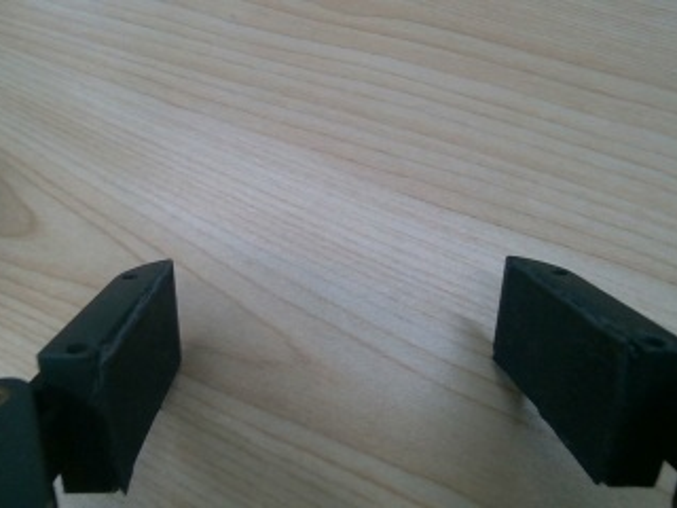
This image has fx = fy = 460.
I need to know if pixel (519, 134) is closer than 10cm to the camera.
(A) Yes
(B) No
B

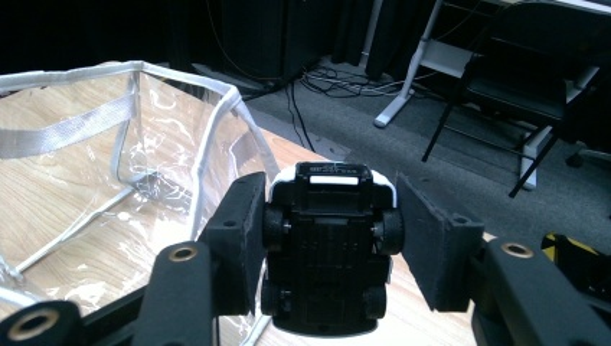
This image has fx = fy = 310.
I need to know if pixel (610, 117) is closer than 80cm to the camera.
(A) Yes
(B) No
B

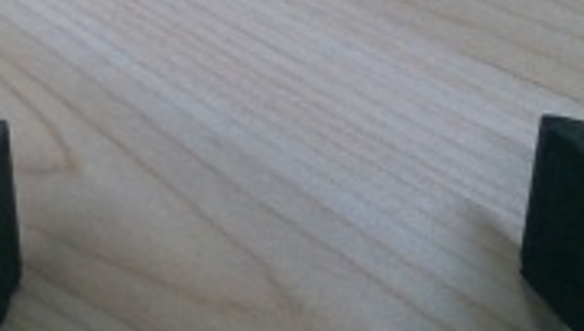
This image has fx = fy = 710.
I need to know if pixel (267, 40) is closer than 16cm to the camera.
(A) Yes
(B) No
A

